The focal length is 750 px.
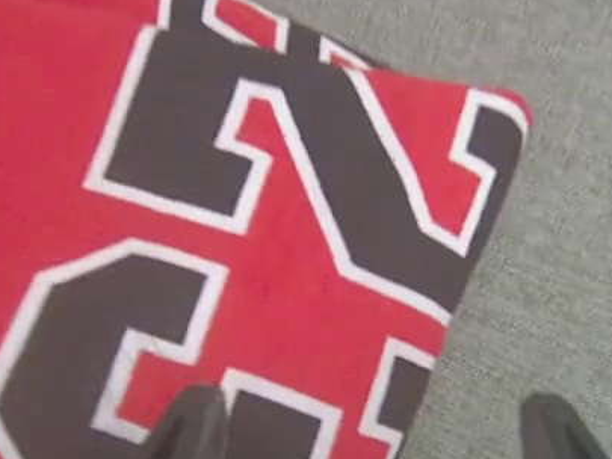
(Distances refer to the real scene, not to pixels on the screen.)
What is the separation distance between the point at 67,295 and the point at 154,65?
0.042 metres

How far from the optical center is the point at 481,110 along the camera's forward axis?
0.134 m

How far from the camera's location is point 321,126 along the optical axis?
13.0cm

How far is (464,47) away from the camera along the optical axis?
0.510 ft

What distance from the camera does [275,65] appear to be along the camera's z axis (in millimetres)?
135

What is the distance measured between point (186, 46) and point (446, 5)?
0.055 meters

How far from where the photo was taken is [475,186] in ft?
0.428

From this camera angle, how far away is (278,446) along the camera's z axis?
11.5 cm

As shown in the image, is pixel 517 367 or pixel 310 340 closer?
pixel 310 340

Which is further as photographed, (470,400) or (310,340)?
(470,400)

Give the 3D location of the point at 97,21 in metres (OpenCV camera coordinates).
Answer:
(-0.035, -0.035, 0.136)

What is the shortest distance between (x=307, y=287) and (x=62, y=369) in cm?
4.1

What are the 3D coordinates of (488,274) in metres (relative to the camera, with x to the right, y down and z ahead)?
(0.037, 0.009, 0.147)

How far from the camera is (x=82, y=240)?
0.406ft

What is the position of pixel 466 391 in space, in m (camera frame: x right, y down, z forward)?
(0.032, 0.032, 0.144)

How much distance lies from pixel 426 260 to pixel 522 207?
0.110 feet

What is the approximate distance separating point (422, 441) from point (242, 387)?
0.046 m

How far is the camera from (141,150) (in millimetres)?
128

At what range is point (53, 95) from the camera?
131mm

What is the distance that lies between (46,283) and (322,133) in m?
0.052
